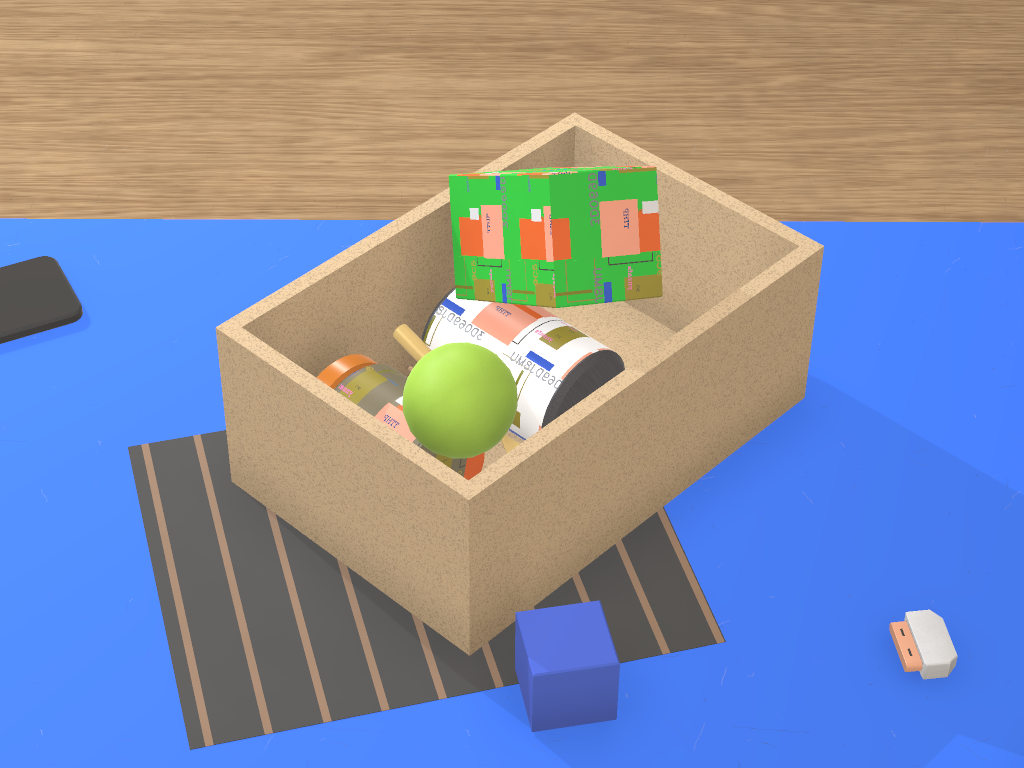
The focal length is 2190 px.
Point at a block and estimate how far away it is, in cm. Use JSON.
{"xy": [566, 666], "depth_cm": 114.4}
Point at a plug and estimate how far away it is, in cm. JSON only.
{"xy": [924, 644], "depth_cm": 120.4}
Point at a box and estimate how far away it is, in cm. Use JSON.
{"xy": [556, 235], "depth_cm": 121.9}
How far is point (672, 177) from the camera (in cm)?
134.7
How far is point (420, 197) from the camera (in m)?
2.554
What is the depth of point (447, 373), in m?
1.182
